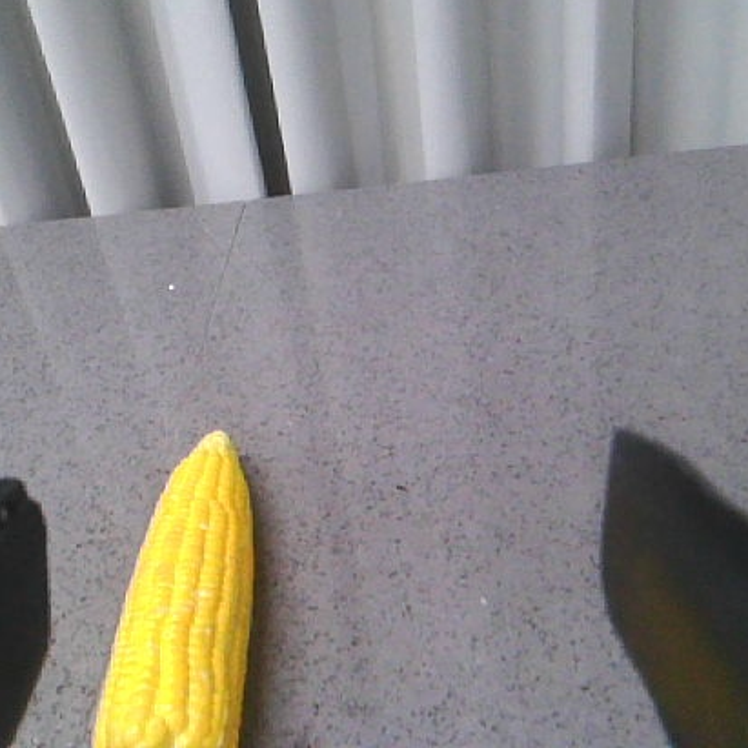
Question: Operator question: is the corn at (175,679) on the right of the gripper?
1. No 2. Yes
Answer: 1

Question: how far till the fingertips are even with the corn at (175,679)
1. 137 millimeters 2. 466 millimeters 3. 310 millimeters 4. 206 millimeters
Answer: 1

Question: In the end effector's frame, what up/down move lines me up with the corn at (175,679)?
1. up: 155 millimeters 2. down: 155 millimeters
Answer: 2

